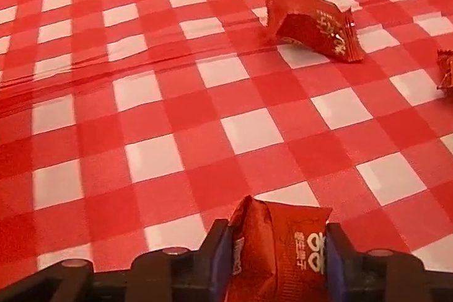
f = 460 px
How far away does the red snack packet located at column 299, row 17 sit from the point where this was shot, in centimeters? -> around 28.3 centimeters
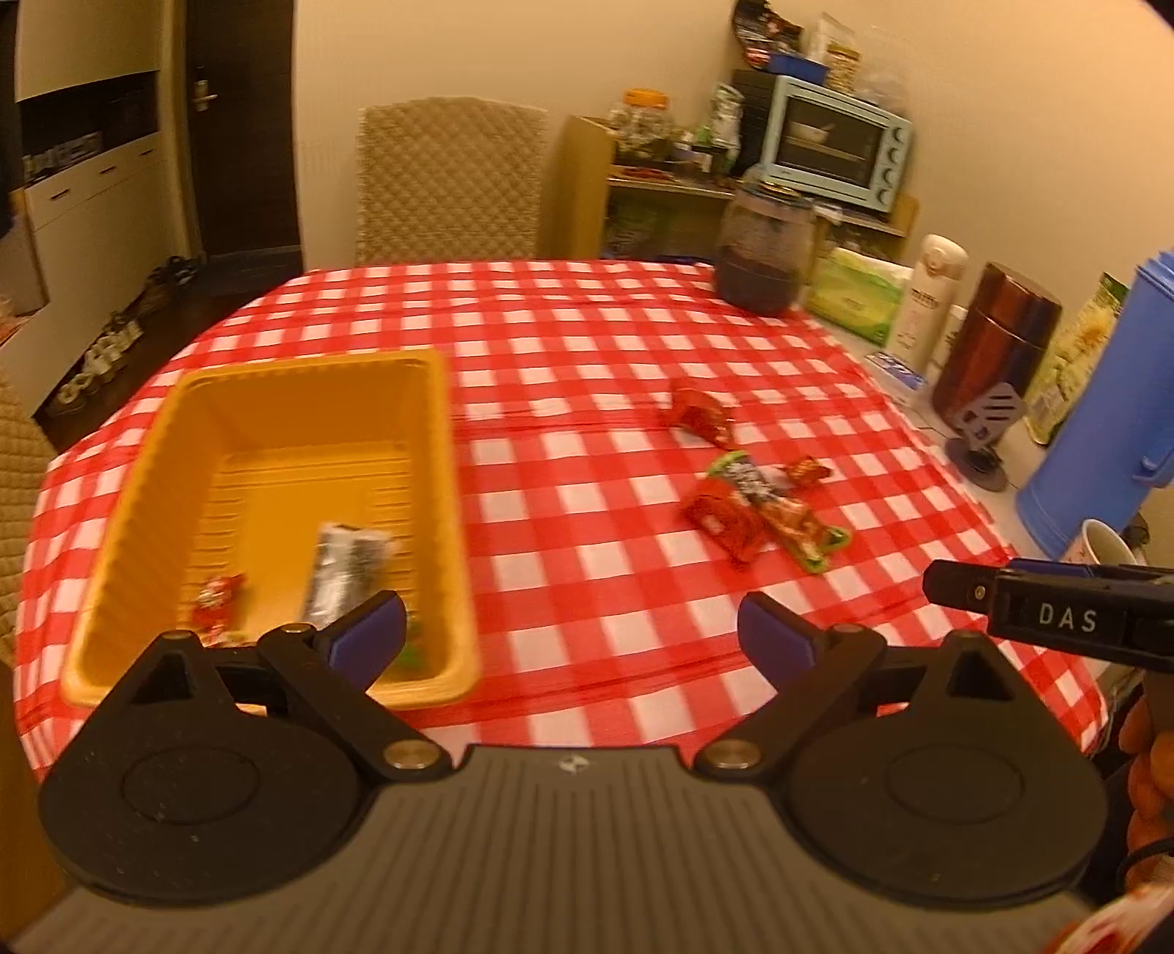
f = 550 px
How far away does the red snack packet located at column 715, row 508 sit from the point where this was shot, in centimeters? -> around 36.0 centimeters
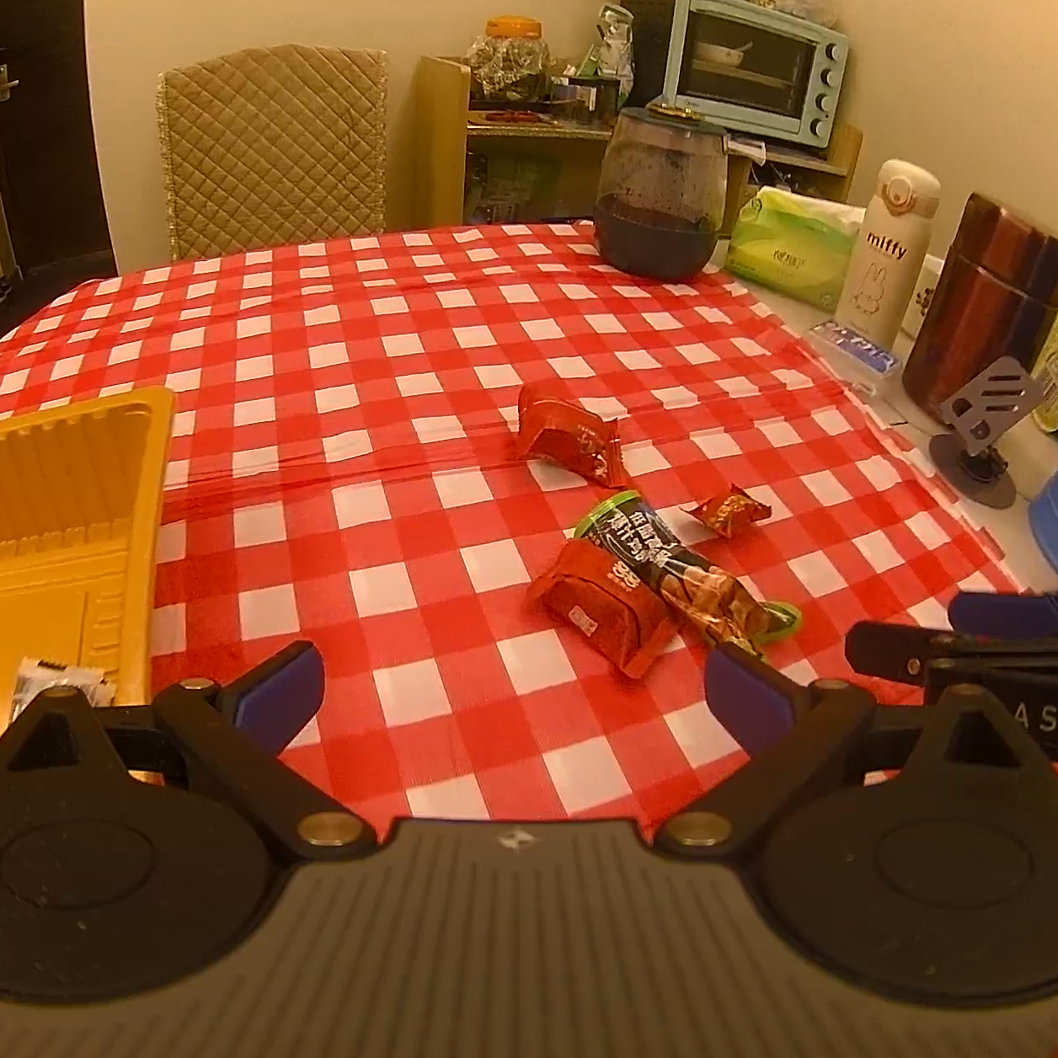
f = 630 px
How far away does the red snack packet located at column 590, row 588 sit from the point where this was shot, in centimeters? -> around 26.5 centimeters
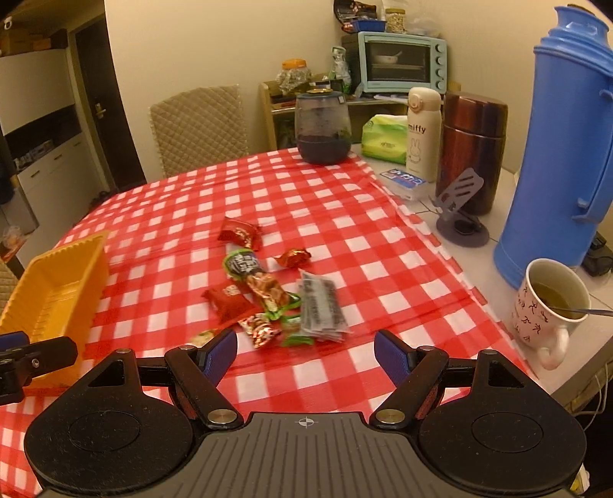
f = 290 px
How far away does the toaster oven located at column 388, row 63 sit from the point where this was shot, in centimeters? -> around 100.7 centimeters
